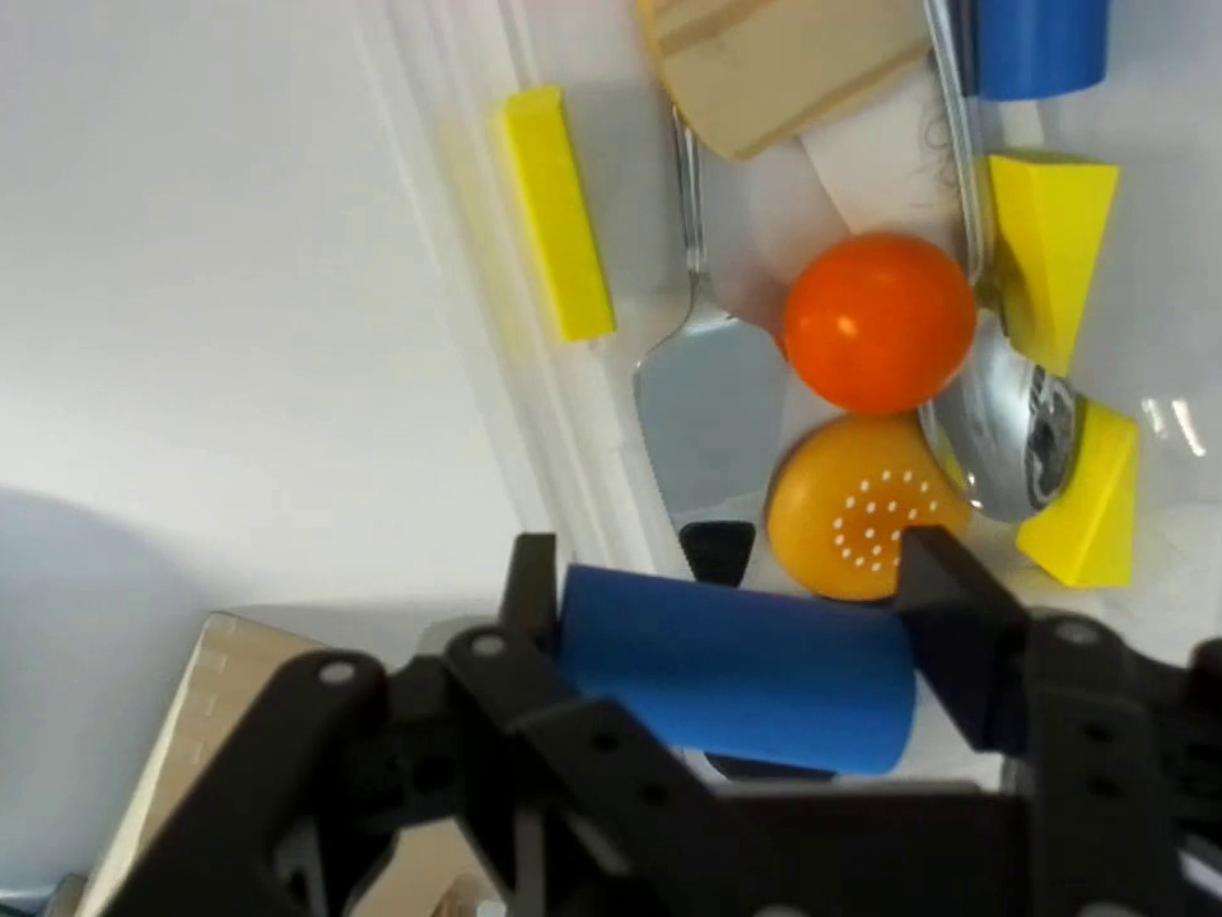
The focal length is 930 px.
Based on the photo, the length of the yellow bar is estimated at 0.07 m.
Between the orange ball at (880, 324) and the spoon at (990, 420), the distance is 0.06 m.
From the yellow bar at (558, 215) to the blue cylindrical block at (735, 668) it is 0.15 m.
The orange ball lies at roughly 0.27 m from the camera.
